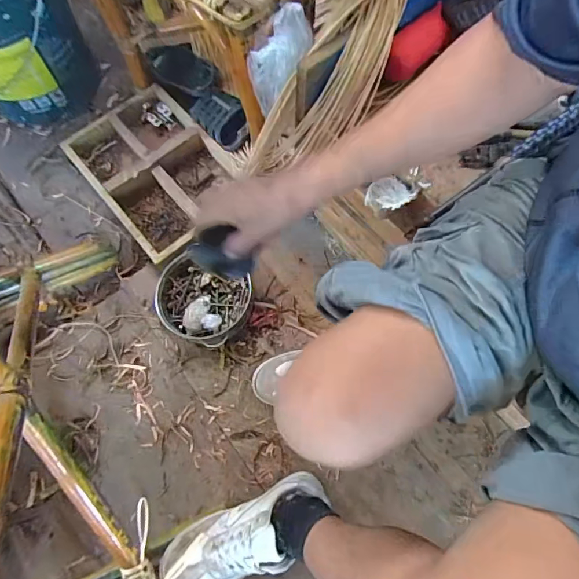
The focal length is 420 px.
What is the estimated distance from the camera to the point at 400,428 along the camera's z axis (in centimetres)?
32.4

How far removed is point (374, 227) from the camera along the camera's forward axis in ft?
2.195

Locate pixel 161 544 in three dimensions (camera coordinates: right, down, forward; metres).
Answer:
(-0.191, 0.383, 0.633)

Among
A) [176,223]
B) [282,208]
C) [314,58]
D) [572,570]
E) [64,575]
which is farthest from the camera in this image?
[176,223]

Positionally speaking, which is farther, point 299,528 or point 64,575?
point 64,575

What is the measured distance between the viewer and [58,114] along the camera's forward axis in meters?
0.954

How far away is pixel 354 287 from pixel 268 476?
1.538 ft

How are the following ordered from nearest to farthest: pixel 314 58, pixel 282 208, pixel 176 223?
pixel 282 208 < pixel 314 58 < pixel 176 223

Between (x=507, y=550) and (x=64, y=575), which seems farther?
(x=64, y=575)

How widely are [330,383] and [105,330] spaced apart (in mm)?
592

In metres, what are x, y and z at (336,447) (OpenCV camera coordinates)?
(0.035, 0.118, 0.315)

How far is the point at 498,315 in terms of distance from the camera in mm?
323

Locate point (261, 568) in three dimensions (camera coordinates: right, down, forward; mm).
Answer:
(-38, 384, 582)

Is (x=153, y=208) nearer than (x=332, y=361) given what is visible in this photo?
No

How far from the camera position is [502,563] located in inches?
12.17

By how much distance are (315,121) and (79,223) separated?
0.562 metres

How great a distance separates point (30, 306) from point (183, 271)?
0.252 m

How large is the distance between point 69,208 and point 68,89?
0.863 ft

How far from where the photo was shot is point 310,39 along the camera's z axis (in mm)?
514

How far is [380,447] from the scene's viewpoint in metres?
0.322

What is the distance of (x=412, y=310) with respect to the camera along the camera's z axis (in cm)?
32.3

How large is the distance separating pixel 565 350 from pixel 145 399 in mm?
651

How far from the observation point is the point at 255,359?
0.774 m
